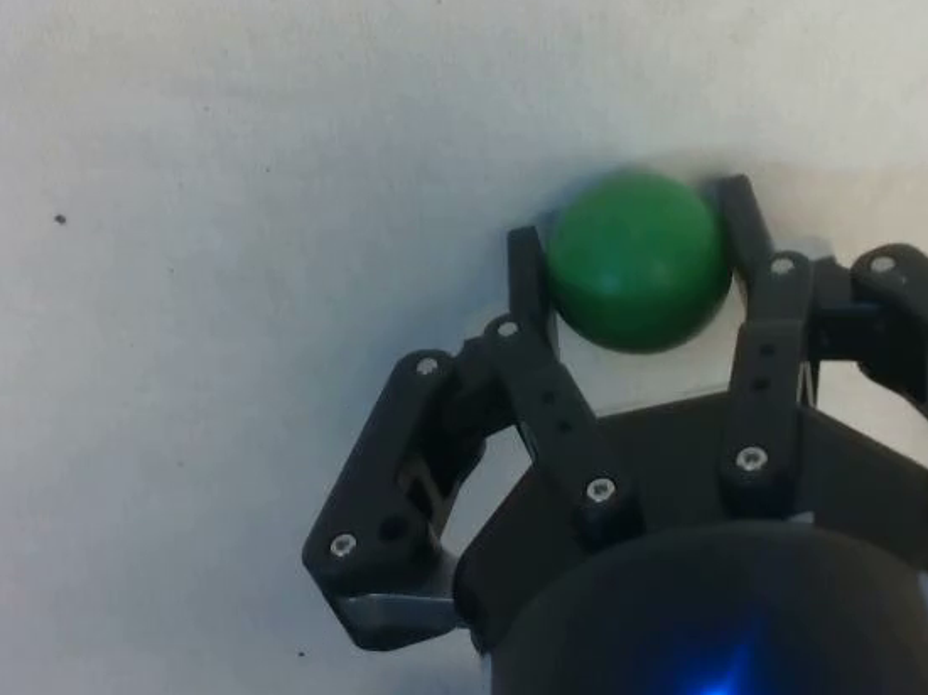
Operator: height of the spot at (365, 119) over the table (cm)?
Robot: About 0 cm
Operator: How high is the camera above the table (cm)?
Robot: About 23 cm
